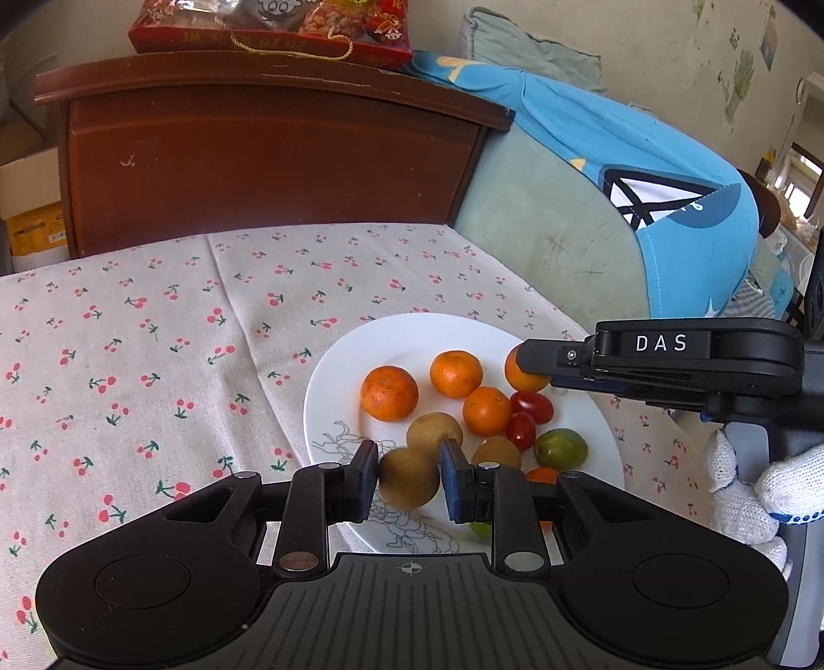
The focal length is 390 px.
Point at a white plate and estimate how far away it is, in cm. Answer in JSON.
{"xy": [405, 340], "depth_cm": 26.0}
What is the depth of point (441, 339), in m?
0.273
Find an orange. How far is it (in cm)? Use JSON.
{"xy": [456, 373], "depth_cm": 22.6}
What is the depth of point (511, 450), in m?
0.191
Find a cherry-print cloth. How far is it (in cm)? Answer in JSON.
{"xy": [155, 370], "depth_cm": 18.8}
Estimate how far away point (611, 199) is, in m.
0.296
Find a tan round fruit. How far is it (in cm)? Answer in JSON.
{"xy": [407, 475], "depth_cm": 13.1}
